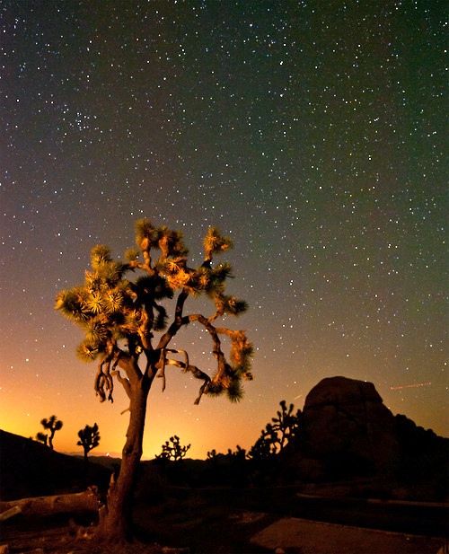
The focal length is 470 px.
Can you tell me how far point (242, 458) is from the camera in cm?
3142

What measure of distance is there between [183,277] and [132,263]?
1463 mm

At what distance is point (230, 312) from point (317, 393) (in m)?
24.0

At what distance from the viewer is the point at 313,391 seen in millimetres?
33469

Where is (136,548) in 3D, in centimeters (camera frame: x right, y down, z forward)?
(-165, 510, 880)

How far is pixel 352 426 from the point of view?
29859mm

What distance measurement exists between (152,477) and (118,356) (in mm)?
17376

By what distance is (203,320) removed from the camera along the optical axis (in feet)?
35.5

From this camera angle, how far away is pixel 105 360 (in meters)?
10.0

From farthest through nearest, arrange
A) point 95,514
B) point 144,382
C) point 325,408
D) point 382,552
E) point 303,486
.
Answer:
point 325,408 > point 303,486 > point 95,514 > point 144,382 > point 382,552

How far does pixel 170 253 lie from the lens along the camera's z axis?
36.4ft

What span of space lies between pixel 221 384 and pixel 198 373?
0.57 meters

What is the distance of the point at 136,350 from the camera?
33.8 feet

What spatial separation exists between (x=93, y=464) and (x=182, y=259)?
93.8 feet

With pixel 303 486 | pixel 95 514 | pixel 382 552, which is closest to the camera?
pixel 382 552

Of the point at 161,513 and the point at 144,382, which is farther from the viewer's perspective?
the point at 161,513

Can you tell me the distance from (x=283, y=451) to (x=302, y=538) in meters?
23.7

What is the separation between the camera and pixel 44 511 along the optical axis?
9.72m

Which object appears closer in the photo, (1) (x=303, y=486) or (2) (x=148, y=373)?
(2) (x=148, y=373)

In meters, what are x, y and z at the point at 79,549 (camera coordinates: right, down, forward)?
(-2.67, 5.01, 8.62)

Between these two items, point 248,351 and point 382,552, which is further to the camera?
point 248,351

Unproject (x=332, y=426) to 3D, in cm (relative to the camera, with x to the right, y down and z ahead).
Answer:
(692, 953, 2992)

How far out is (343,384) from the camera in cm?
3250
